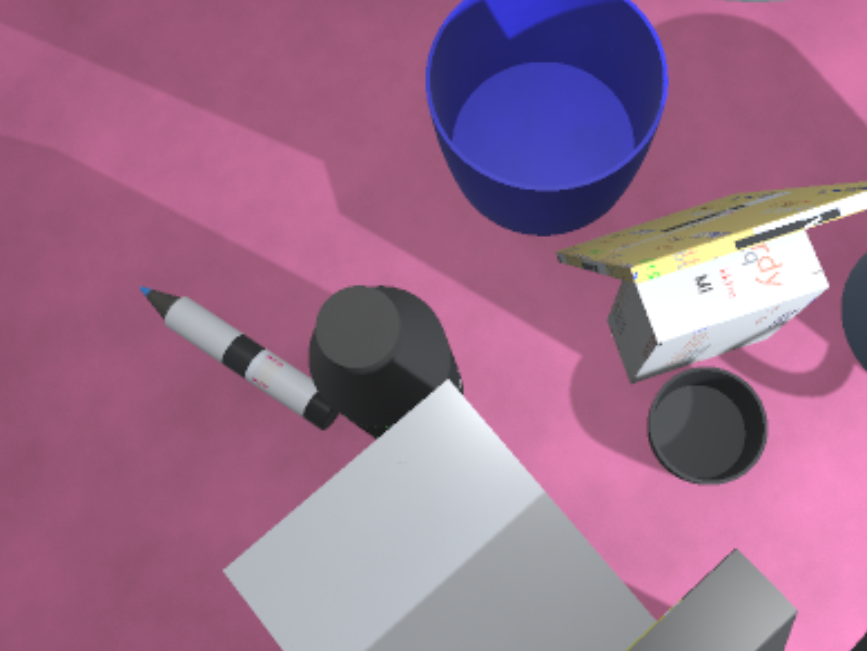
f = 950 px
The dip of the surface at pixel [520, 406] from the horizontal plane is 0°.
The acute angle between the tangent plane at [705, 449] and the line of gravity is 90°.
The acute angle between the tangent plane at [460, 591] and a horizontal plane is 0°.
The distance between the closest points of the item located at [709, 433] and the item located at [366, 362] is 9.2 centimetres.
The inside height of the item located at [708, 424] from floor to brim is 2.8 centimetres.
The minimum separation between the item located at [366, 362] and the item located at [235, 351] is 0.5 centimetres.
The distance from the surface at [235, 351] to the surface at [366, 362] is 17.1 centimetres.
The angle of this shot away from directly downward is 14°.
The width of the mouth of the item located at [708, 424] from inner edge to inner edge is 5.3 centimetres.
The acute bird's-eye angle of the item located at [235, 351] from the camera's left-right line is 34°.
